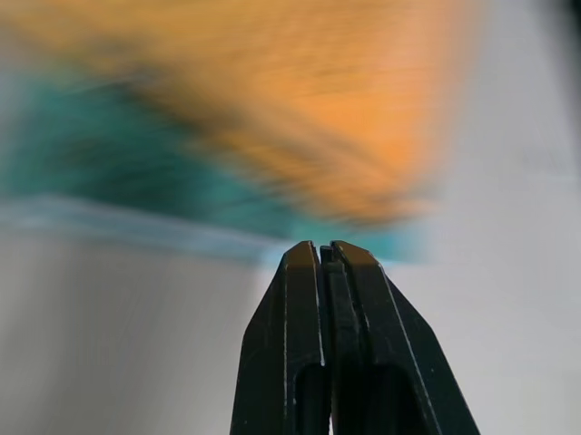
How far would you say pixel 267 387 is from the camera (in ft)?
0.18

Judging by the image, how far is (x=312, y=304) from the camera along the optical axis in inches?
2.60

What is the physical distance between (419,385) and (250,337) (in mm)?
29

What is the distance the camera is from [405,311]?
6.6 cm

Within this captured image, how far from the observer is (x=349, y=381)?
0.197ft

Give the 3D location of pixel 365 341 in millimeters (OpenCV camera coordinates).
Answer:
(14, 21, 60)

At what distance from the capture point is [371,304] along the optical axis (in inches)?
2.58

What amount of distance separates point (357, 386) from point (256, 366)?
1.8cm

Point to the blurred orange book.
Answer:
[300, 108]

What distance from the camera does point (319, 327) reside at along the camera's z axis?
0.06 metres

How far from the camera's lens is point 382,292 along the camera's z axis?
68 mm

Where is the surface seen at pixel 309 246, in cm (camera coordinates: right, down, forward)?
(0.6, 0.7, 8.8)

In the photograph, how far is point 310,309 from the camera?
65 mm
